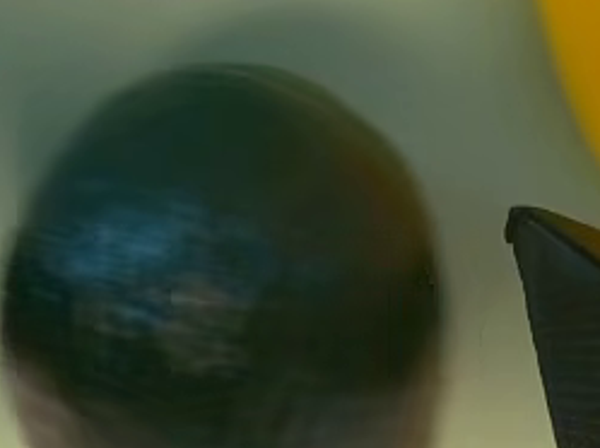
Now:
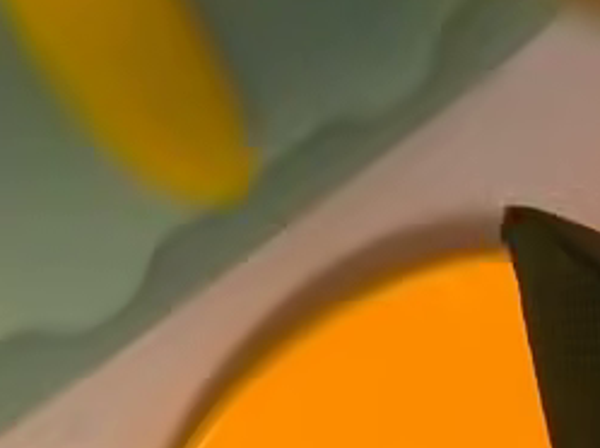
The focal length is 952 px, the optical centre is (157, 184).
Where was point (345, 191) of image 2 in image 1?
out of view
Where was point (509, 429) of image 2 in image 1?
out of view
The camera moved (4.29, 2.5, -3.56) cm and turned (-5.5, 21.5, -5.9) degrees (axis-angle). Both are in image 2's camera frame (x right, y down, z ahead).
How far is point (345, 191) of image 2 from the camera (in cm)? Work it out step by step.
In image 1: out of view, so can't triangulate
Depth by eye ≈ 26.3 cm
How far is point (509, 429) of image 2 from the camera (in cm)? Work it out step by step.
In image 1: out of view, so can't triangulate
Depth by eye ≈ 32.4 cm
